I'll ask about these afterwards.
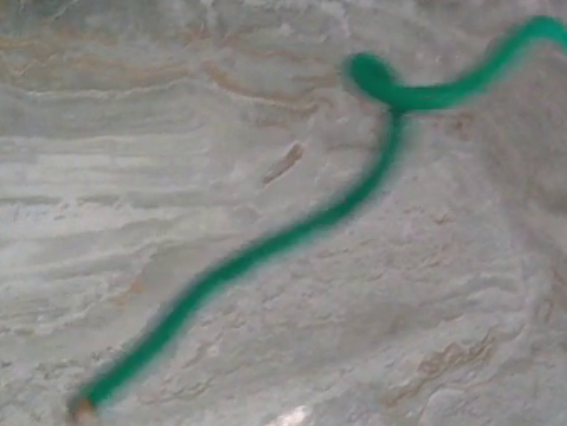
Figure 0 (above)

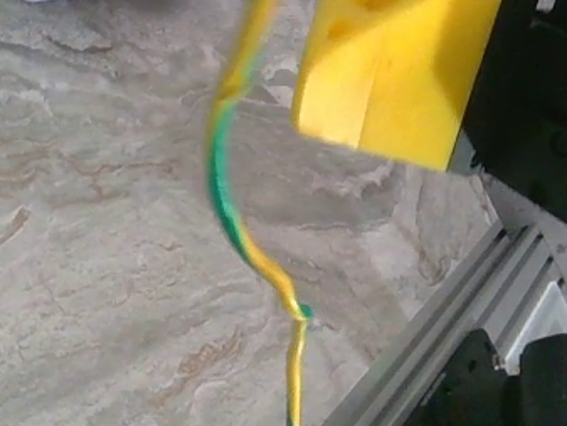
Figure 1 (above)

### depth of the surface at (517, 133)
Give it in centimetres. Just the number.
17.4

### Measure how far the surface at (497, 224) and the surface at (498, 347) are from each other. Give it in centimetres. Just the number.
15.3

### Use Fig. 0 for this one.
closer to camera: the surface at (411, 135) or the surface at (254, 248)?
surface at (254, 248)

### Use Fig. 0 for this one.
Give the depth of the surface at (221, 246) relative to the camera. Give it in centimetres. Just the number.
25.4

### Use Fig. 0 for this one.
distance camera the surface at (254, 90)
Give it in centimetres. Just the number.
26.6

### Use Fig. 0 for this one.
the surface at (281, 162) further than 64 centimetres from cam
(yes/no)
no

